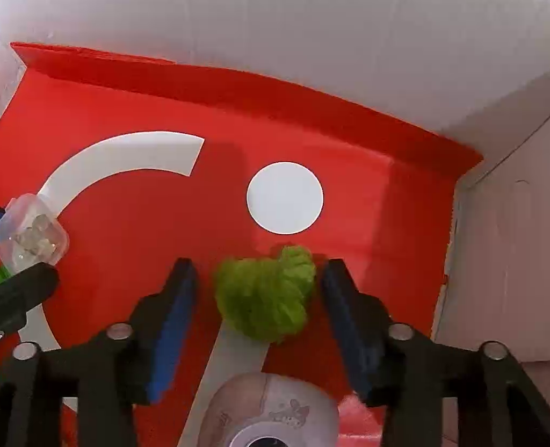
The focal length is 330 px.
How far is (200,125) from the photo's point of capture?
0.131 meters

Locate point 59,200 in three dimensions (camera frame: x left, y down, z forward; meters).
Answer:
(0.095, -0.008, 0.123)

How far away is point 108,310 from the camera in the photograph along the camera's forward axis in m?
0.116

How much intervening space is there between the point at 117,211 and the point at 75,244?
24 millimetres

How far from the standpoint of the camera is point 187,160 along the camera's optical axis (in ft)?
0.421

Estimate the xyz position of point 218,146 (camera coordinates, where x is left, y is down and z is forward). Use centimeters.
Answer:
(2.3, -3.1, 13.0)

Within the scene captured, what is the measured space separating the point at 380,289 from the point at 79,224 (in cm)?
12.4

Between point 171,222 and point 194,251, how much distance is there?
0.048ft

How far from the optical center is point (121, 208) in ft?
0.407

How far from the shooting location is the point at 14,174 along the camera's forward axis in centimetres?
12.5

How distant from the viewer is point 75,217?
0.122 m

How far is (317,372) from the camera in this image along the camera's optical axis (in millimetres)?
115

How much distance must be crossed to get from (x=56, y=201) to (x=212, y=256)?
0.250 feet

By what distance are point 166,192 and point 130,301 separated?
0.046 meters

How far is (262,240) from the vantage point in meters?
0.123

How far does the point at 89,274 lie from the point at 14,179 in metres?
0.068

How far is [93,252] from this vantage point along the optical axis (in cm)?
12.0

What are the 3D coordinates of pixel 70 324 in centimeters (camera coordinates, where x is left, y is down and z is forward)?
(8.4, 4.4, 11.4)
